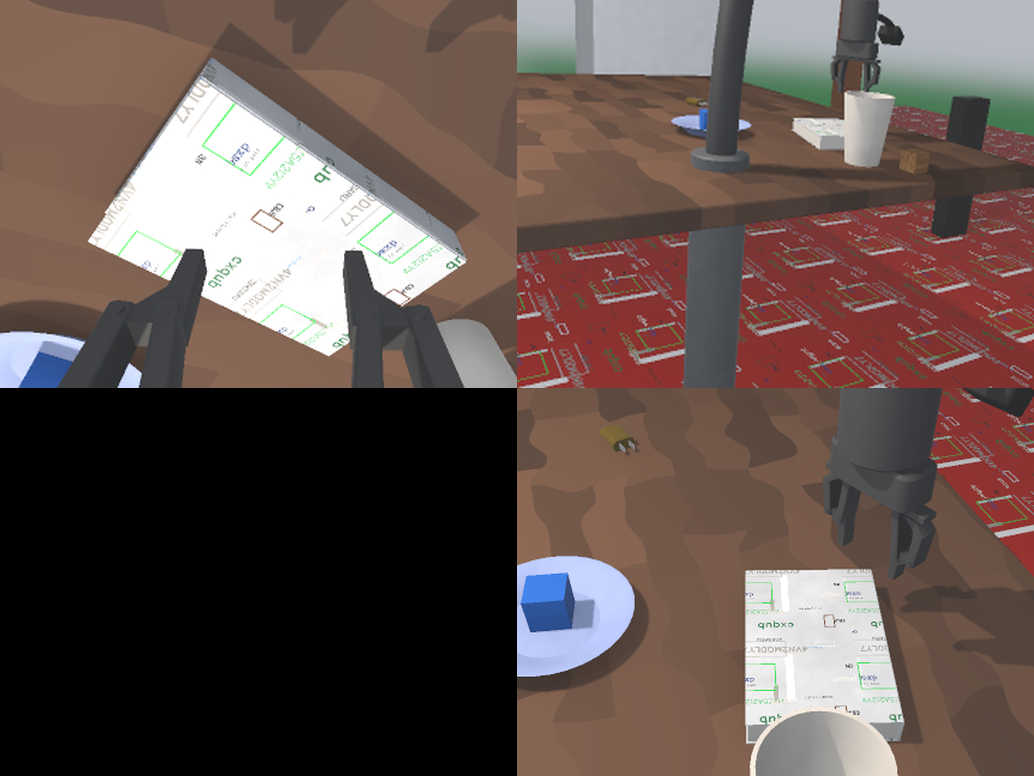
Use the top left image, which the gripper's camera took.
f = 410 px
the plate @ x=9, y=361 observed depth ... 0.359 m
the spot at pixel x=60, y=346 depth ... 0.342 m
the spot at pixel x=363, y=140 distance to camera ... 0.216 m
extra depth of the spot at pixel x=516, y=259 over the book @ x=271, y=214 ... 0.042 m
